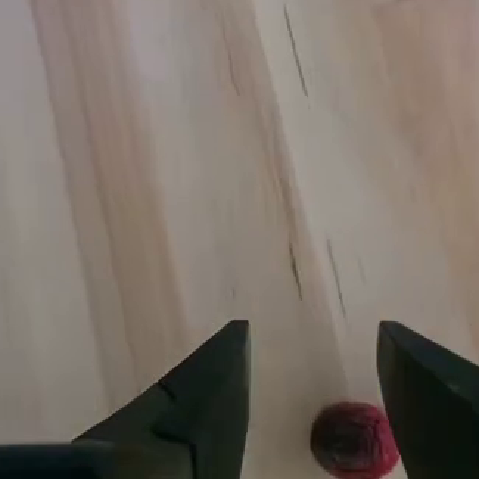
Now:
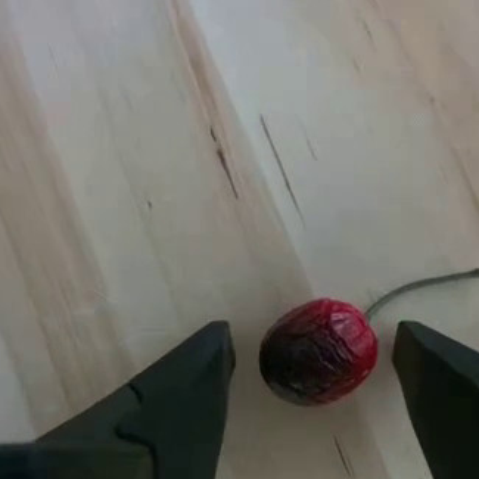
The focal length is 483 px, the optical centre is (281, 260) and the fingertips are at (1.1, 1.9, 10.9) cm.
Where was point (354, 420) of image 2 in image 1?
out of view
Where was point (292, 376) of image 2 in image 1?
[335, 448]
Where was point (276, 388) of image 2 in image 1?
[319, 454]
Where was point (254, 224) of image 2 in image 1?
[311, 322]
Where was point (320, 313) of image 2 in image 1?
[358, 417]
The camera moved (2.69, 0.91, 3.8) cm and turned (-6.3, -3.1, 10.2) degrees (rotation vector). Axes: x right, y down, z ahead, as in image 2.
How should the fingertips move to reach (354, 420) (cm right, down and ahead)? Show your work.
Match in image 1: out of view, so can't triangulate
Depth by eye ≈ 11.6 cm
Right of the camera = (x - centre x) · depth / focal length = (354 - 281) · 11.6 / 483 = 1.8 cm
Down from the camera = (y - centre y) · depth / focal length = (420 - 260) · 11.6 / 483 = 3.8 cm
Offset = (right, down, depth) - fingertips = (1.8, 3.8, 11.6) - (1.1, 1.9, 10.9) = (0.7, 1.9, 0.7) cm
Between the fingers? no
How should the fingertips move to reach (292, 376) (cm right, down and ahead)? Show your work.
Match in image 1: (335, 448)
Lens distortion: small
With the camera's turn undone = (335, 448) rotated by (6.3, 3.1, -10.2) degrees = (386, 376)
Disparity in x = 386 - 292 = 94 px
Pixels from centre = 386 - 281 = 105 px
Depth = (focal length · move right - pixels from centre · move ahead) / disparity = (483 · 2.69 - 105 · 3.8) / 94 = (1299.27 - 399) / 94 = 900.27 / 94 = 9.6 cm
Right of the camera = (x - centre x) · depth / focal length = (292 - 281) · 9.6 / 483 = 0.2 cm
Down from the camera = (y - centre y) · depth / focal length = (376 - 260) · 9.6 / 483 = 2.3 cm
Offset = (right, down, depth) - fingertips = (0.2, 2.3, 9.6) - (1.1, 1.9, 10.9) = (-0.9, 0.4, -1.3) cm
Between the fingers? yes
